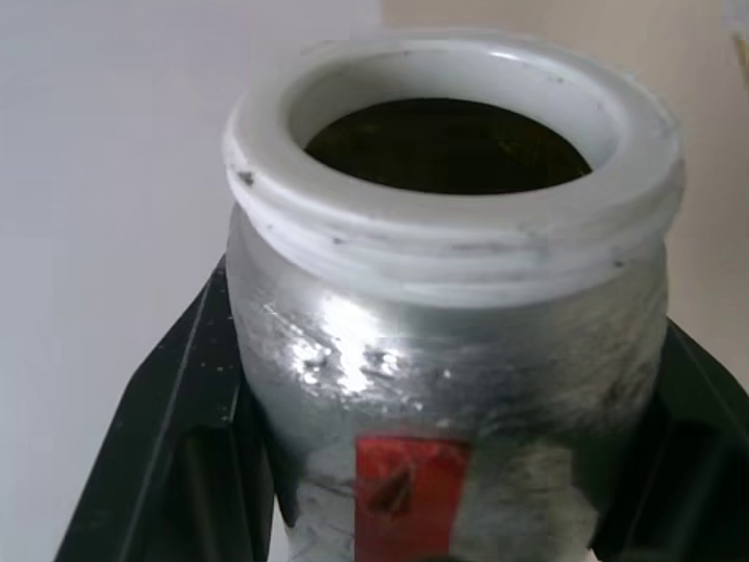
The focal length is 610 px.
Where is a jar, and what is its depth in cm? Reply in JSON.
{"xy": [461, 346], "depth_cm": 5.2}
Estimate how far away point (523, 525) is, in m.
0.061
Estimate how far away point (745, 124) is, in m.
0.220
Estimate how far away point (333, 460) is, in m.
0.060
